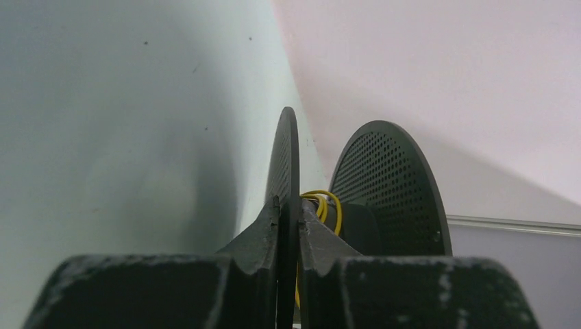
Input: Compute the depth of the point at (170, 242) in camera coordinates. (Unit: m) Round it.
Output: Maybe 0.20 meters.
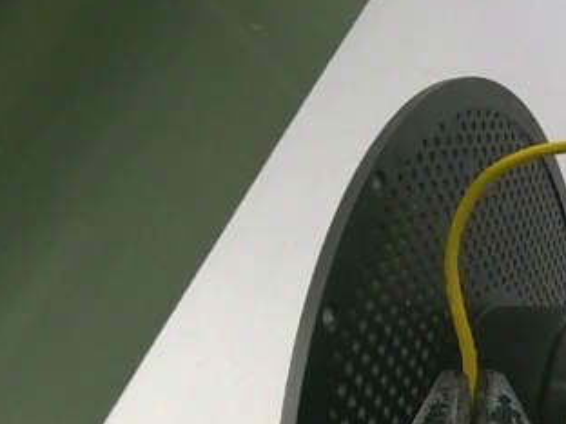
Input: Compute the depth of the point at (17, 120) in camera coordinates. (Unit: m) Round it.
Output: Maybe 1.54 meters.
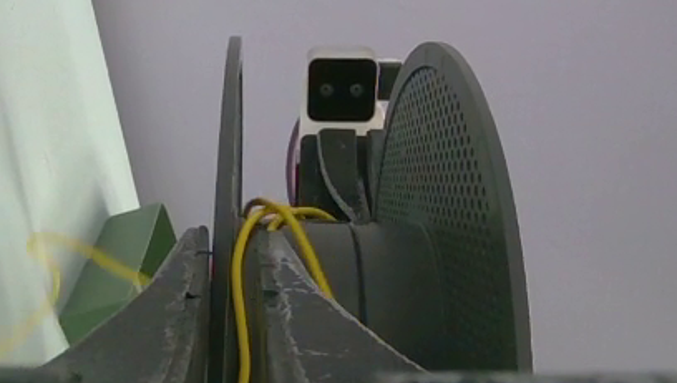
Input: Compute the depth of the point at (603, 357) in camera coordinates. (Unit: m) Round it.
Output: Maybe 0.90 meters.
